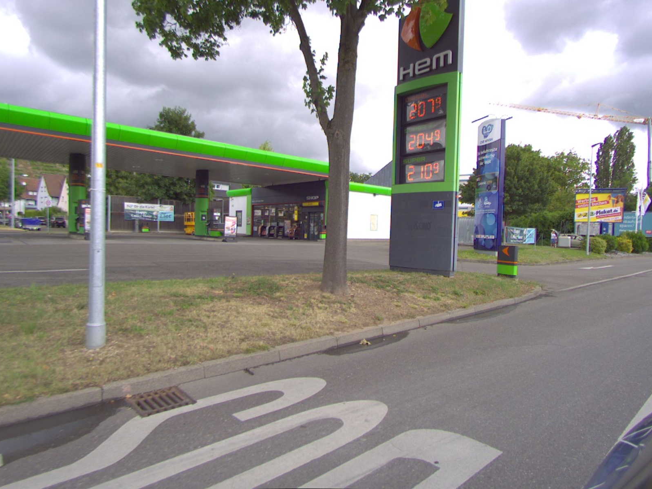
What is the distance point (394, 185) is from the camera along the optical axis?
12231mm

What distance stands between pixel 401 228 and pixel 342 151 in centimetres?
508

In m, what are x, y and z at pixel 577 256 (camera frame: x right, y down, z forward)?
(16.10, 0.71, 26.74)

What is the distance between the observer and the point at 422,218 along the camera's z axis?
38.0 feet

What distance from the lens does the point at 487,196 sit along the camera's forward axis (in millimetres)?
23308

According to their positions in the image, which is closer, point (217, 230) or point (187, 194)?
point (217, 230)

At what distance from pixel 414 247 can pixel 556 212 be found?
4843 centimetres

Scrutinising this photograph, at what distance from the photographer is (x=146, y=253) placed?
13.4 m

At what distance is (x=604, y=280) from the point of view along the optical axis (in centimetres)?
1513

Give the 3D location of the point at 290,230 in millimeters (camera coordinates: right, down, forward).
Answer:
(-2807, -1037, 31396)

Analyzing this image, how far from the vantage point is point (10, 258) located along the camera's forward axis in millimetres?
10340

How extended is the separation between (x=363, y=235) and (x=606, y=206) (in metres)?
23.4

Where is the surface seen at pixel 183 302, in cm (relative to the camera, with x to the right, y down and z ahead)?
(-219, 86, 612)

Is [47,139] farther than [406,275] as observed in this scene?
Yes

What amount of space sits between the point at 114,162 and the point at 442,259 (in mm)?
22116

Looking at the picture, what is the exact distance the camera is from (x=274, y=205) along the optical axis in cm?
3626

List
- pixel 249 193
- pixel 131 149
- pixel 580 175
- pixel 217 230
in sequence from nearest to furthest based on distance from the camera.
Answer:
1. pixel 131 149
2. pixel 217 230
3. pixel 249 193
4. pixel 580 175

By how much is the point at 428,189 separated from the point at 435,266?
210cm

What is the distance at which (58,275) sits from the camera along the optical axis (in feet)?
27.0

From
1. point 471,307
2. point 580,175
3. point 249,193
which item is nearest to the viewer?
point 471,307

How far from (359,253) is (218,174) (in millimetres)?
14898

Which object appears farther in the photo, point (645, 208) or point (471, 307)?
point (645, 208)

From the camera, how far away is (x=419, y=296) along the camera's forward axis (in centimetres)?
831
